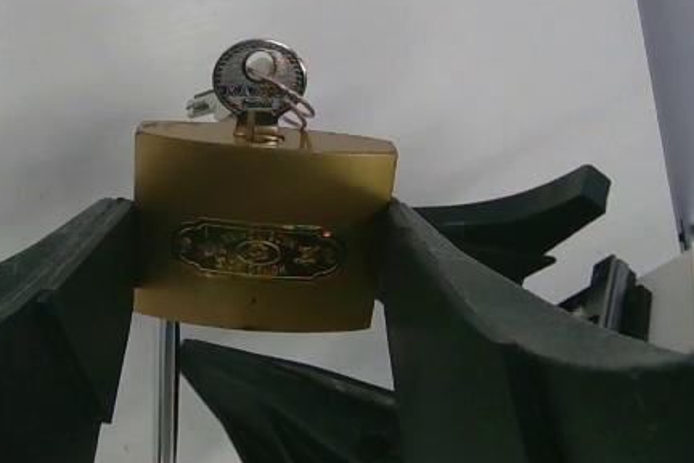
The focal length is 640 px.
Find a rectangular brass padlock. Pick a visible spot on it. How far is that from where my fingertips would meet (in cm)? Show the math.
Where the fingertips would meet: at (250, 209), depth ≈ 15.0 cm
Rectangular brass padlock: at (262, 214), depth ≈ 13.1 cm
Ahead = object depth − fingertip depth = 13.1 − 15.0 = -1.9 cm
Right of the fingertips ≈ 0.3 cm
Down from the fingertips ≈ -0.1 cm
Straight-line distance = √(ahead² + right² + down²) = √((-1.9)² + 0.3² + (-0.1)²) = 1.9 cm
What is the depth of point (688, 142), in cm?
57.4
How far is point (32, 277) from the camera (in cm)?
9.5
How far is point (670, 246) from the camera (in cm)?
51.1
